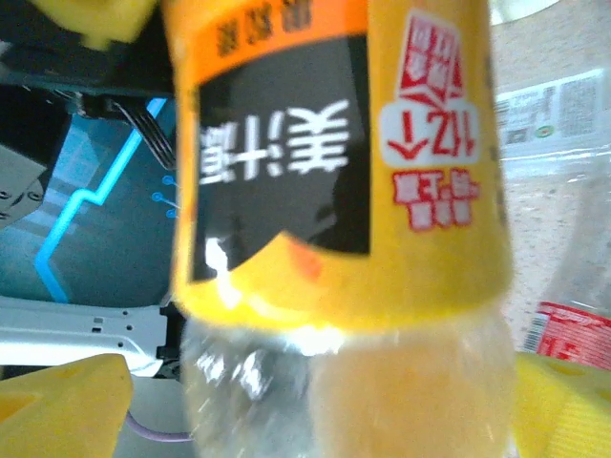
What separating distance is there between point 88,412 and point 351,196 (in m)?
0.07

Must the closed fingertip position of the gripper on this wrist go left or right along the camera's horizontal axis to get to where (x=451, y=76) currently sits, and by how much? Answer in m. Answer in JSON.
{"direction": "right", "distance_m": 0.017}

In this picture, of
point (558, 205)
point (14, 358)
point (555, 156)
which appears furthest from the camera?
point (14, 358)

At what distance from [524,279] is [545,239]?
39 mm

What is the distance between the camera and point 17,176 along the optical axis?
0.17 meters

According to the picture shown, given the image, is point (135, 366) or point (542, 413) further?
point (135, 366)

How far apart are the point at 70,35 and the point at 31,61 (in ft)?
0.03

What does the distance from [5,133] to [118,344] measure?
270mm

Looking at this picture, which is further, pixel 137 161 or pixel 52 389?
pixel 137 161

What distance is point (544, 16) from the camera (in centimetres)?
39.9

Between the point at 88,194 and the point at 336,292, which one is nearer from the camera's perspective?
the point at 336,292

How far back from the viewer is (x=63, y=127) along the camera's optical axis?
0.18 m

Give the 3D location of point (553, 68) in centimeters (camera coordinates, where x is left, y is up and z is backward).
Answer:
(-24.7, 16.5, -37.0)

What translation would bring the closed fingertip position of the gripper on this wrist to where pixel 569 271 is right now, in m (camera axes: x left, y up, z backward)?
(-0.209, 0.004, -0.203)

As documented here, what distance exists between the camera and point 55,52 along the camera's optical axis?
6.6 cm

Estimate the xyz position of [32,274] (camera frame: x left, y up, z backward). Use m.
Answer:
(0.450, -0.068, -0.608)

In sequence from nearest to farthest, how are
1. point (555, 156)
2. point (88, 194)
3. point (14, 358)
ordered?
point (555, 156)
point (14, 358)
point (88, 194)

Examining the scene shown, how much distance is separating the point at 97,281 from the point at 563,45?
767 millimetres

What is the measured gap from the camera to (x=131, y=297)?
0.74 metres

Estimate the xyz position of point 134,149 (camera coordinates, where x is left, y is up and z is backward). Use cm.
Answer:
(28.1, 13.6, -60.4)

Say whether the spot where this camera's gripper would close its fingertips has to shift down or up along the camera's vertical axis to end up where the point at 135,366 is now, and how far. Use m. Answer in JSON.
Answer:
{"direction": "down", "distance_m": 0.103}

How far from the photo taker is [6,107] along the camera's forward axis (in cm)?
16.1

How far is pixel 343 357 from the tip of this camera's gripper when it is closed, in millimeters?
47

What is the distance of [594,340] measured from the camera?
223mm

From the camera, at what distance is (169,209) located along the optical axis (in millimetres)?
683

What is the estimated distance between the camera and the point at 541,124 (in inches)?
12.00

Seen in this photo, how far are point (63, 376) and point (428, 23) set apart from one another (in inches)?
3.59
